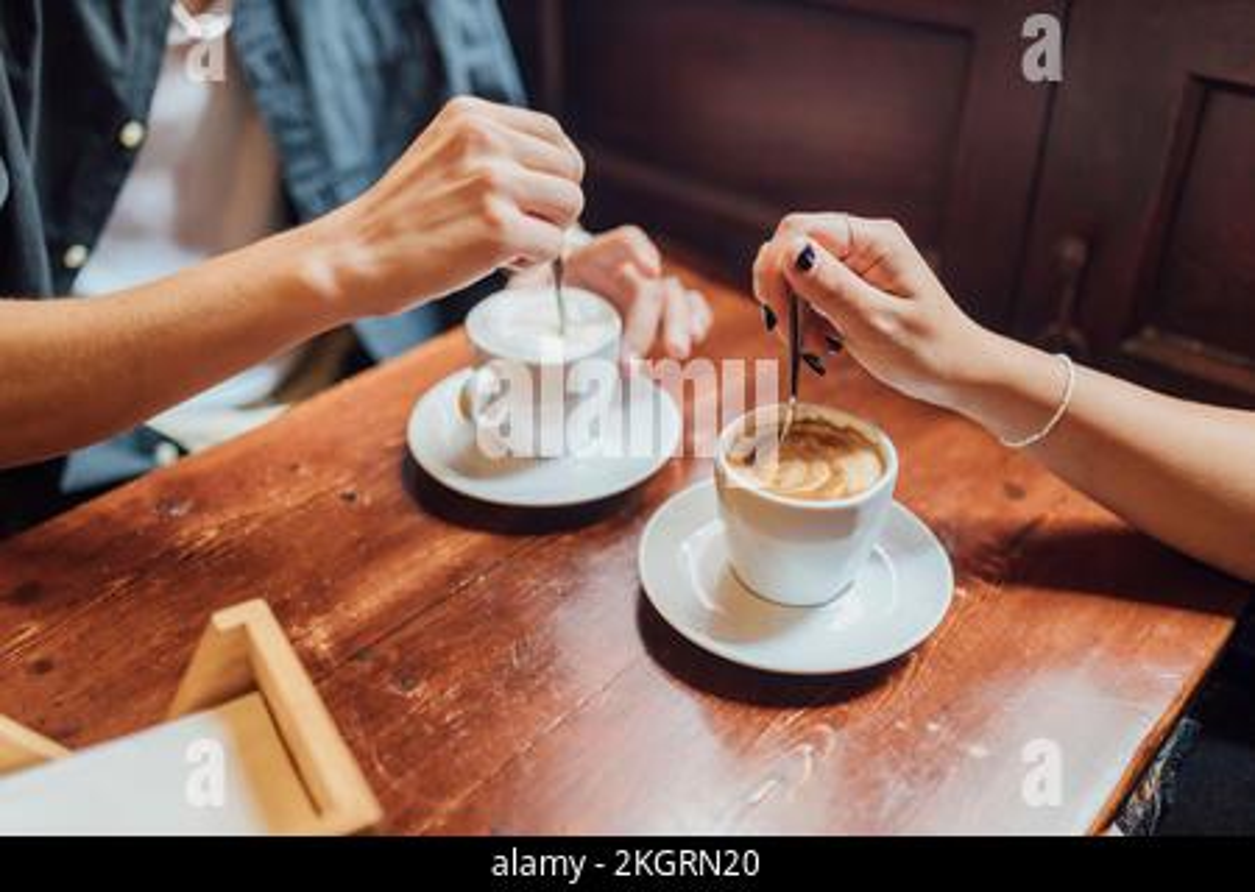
**What depth does the camera see the white saucer under cup at x=793, y=631 at?**
around 831 mm

**What depth does the camera see the gold bracelet at?**
around 886 mm

**What depth does the camera see the white coffee cup at x=801, y=525 at?**
around 802 mm

